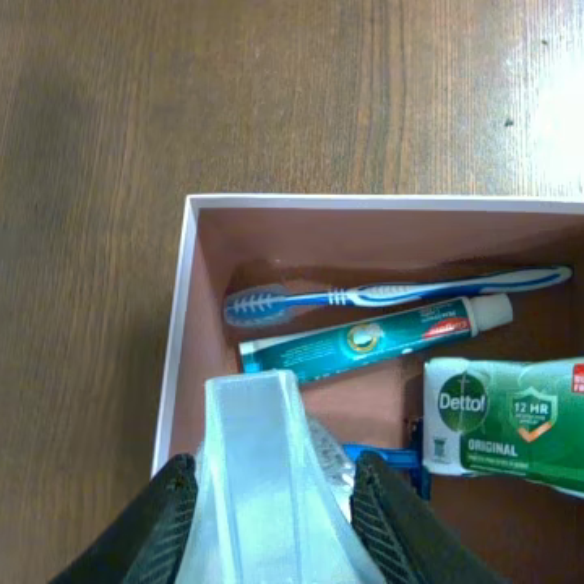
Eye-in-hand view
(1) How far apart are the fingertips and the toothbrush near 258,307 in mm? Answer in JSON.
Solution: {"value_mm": 205}
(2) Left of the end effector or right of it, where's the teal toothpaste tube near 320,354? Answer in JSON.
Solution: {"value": "right"}
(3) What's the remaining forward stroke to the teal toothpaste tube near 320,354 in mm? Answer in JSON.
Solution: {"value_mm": 176}
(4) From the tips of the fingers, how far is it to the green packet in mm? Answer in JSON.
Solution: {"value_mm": 171}
